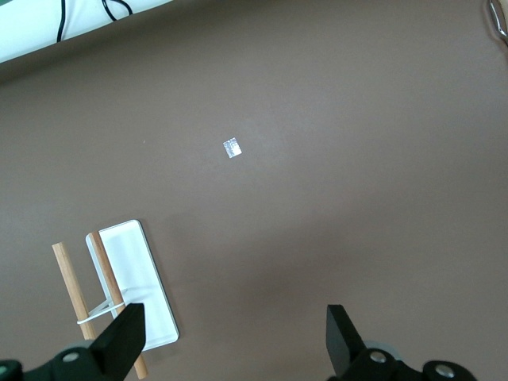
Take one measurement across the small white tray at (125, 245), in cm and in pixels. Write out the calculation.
Actual size: about 24.1 cm
Edge pixels: (118, 224), (161, 345)
Size in the image = sqrt((161 - 118)^2 + (345 - 224)^2) = 128 px
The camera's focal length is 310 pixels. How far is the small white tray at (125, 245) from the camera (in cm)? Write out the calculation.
Depth = focal length * actual size / size in the image = 310 * 24.1 / 128 = 58.4 cm
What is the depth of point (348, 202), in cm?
55.4
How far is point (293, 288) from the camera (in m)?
0.56
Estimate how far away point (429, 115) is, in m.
0.54
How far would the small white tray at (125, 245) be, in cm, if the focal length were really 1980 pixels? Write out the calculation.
Depth = focal length * actual size / size in the image = 1980 * 24.1 / 128 = 372.8 cm
